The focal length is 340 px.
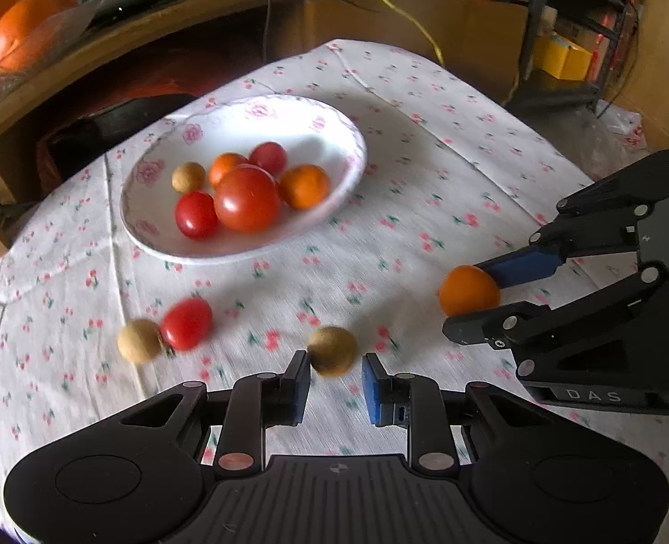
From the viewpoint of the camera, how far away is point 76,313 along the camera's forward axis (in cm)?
19.6

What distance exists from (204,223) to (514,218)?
218mm

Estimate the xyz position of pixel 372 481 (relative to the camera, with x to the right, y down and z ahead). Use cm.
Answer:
(0.7, 3.7, 5.2)

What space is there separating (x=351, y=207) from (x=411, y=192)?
4.8cm

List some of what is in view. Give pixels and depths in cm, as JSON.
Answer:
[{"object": "brown longan", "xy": [139, 340], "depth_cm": 16.3}, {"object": "white floral plate", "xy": [339, 126], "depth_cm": 24.8}, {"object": "yellow box", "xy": [561, 57], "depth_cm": 67.6}, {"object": "big tomato", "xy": [247, 198], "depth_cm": 19.1}, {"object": "red tomato", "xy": [186, 323], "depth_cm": 17.0}]

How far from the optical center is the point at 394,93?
325mm

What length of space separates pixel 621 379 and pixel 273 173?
0.24m

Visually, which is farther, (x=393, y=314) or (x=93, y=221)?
(x=93, y=221)

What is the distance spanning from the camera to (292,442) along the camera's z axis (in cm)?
15.5

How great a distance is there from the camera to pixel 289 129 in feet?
0.90

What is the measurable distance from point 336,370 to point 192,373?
8.6 cm

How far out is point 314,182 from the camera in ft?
0.69

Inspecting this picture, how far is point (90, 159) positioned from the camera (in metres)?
0.33

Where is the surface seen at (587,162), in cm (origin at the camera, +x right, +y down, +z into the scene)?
(64.0, -28.4, 65.3)

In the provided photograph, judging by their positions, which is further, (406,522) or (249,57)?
(249,57)

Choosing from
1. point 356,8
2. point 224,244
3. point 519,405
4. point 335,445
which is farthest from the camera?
point 356,8

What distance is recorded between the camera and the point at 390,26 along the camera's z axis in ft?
1.17

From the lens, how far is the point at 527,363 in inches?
4.04
